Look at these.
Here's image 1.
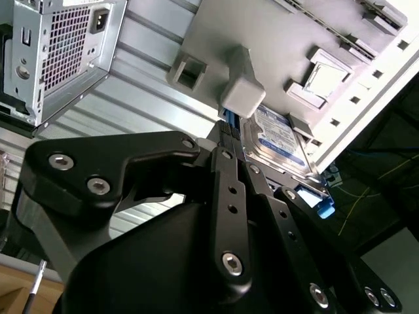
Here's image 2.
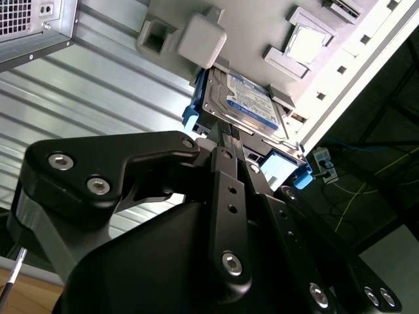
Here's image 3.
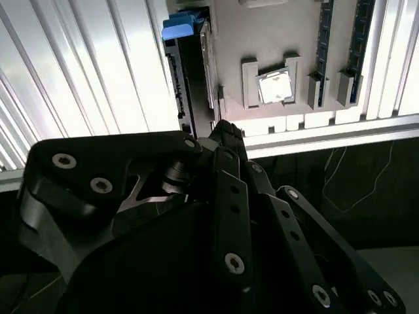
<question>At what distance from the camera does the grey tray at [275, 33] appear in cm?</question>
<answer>27.7 centimeters.</answer>
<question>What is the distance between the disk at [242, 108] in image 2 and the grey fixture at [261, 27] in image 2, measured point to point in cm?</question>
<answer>12.6 centimeters.</answer>
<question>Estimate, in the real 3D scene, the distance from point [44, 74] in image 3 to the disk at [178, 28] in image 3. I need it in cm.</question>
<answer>25.6 centimeters.</answer>
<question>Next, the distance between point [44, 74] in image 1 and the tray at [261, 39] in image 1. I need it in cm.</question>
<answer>23.7 centimeters.</answer>
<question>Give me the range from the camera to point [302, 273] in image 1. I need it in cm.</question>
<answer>7.1 centimeters.</answer>
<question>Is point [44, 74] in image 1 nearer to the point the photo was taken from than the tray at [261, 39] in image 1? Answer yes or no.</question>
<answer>Yes.</answer>
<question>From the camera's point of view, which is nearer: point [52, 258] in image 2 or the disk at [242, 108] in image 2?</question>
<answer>Point [52, 258] in image 2.</answer>
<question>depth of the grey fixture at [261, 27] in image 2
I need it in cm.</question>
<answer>29.6 centimeters.</answer>
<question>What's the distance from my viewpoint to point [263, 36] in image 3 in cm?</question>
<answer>27.8 centimeters.</answer>
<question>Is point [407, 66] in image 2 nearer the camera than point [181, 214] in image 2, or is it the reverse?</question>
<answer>Point [181, 214] in image 2.</answer>
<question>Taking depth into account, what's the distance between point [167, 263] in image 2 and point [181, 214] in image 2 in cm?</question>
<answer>2.0 centimeters.</answer>
